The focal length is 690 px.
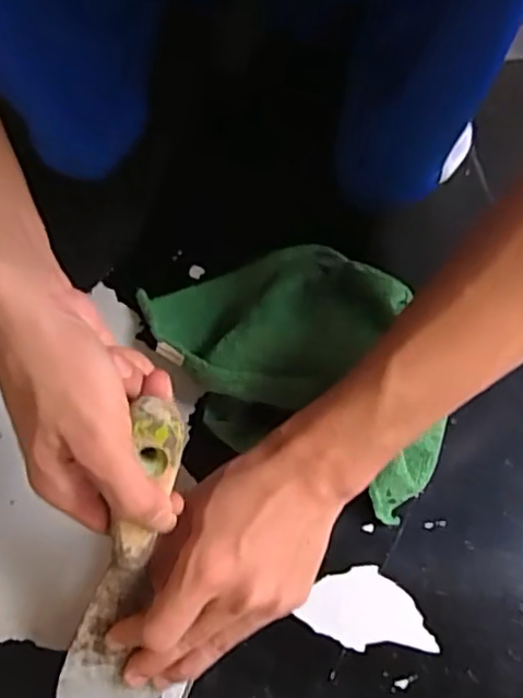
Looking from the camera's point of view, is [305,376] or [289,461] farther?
[305,376]

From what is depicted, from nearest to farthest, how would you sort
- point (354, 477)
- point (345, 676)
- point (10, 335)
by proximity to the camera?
point (10, 335) → point (354, 477) → point (345, 676)

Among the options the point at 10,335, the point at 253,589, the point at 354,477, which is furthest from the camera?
the point at 354,477

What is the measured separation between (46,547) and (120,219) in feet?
0.782

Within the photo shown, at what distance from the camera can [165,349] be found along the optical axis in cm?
46.5

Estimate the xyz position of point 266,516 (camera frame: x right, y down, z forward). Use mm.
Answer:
(3, 86, 344)

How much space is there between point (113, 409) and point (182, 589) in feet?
0.316

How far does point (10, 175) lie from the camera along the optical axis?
34.7 centimetres

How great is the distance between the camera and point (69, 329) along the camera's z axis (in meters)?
0.305

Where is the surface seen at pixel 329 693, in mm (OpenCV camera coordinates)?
(41, 210, 399)

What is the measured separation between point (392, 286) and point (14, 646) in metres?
0.332

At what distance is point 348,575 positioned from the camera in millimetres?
427

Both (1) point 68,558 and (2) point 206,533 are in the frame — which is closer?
(2) point 206,533

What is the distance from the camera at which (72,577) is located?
0.426 meters

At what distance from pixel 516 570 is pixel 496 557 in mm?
15

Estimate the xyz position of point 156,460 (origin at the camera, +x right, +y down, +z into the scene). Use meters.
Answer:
(-0.049, 0.053, 0.321)

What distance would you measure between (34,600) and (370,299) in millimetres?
285

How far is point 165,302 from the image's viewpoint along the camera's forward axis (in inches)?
19.99

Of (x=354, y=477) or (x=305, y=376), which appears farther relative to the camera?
(x=305, y=376)

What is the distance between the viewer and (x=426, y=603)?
16.53 inches

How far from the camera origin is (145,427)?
308mm

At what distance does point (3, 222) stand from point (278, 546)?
7.97 inches

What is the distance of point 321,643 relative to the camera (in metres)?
0.412
